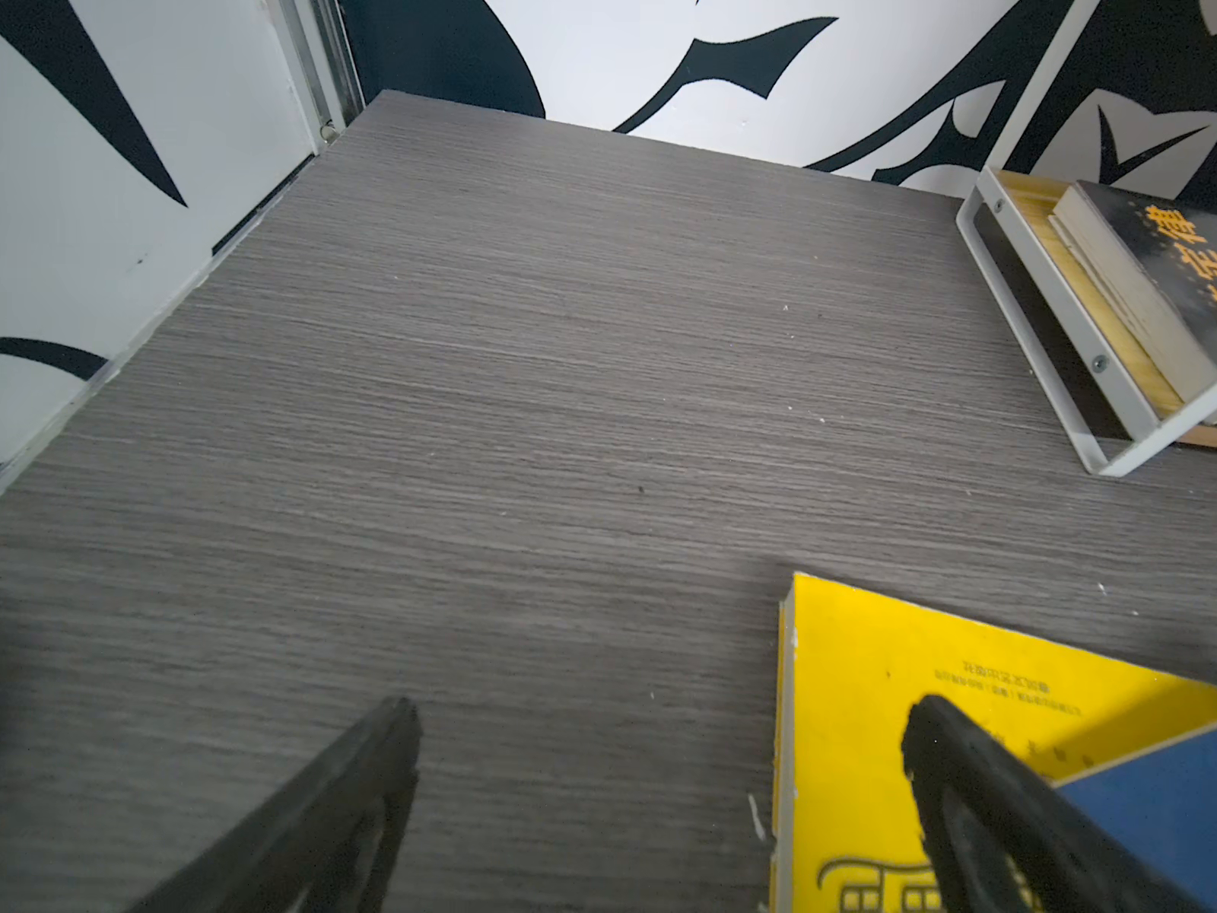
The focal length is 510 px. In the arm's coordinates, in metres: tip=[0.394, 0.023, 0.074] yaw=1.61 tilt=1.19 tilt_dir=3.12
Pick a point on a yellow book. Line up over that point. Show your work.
Yellow book: pixel (1073, 708)
Going straight down, the gripper lands at: (625, 790)
Gap right in the picture ≈ 0.133 m
Gap up in the picture ≈ 0.018 m
Picture right, in the arm's axes = (cos(yaw), sin(yaw)) = (cos(1.61), sin(1.61)) = (-0.039, 0.999)
Picture up, in the arm's axes = (-sin(yaw), cos(yaw)) = (-0.999, -0.039)
Move = gap right · picture right + gap up · picture up = 0.133 · (-0.039, 0.999) + 0.018 · (-0.999, -0.039) = (-0.023, 0.132) m
Goal = tip + move = (0.394, 0.023) + (-0.023, 0.132) = (0.371, 0.155) m
Length of the move = √((-0.023)² + 0.132²) = 0.134 m
Lined up already (within 0.02 m)? 0.134 ≥ 0.02, so no
